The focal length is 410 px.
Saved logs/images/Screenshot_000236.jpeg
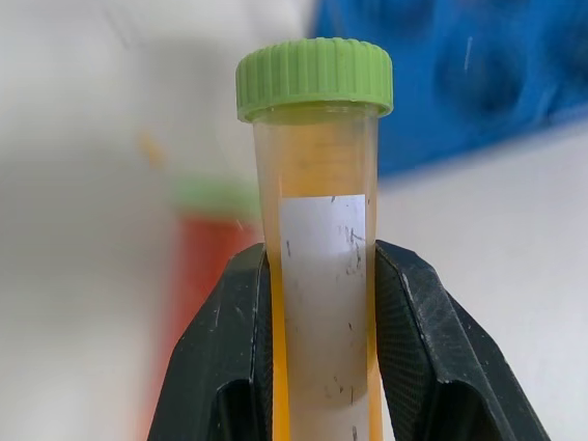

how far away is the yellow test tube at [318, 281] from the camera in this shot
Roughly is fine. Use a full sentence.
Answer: The photo places the yellow test tube at [318, 281] at a depth of 8 cm.
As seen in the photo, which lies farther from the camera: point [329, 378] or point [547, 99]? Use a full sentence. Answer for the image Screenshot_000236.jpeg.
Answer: Between point [329, 378] and point [547, 99], the greater distance from the camera belongs to point [547, 99].
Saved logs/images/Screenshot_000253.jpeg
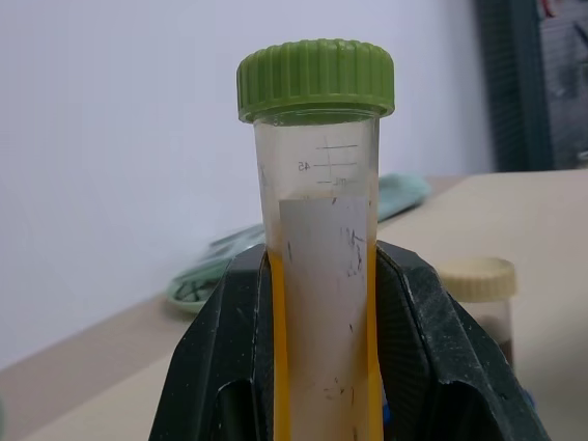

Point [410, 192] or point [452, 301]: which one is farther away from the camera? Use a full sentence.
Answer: Checking point [410, 192] against point [452, 301], the farther from the camera turns out to be point [410, 192].
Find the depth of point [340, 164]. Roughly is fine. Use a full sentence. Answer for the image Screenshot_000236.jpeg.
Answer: Along the camera's viewing axis, point [340, 164] is 8 cm out.
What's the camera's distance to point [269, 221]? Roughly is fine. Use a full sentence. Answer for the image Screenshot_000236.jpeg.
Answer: The range from the camera to point [269, 221] is 9 cm.
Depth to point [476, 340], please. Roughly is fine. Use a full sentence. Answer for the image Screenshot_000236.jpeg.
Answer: Point [476, 340] lies at roughly 6 cm from the camera.
